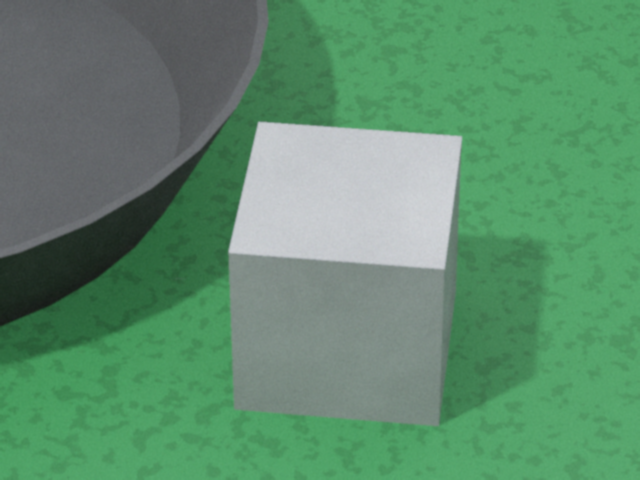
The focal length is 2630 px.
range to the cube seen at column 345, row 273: 26.1 in
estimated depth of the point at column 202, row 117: 30.1 in
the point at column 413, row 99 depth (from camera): 31.6 in
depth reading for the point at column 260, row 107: 31.5 in
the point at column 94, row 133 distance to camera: 30.9 in
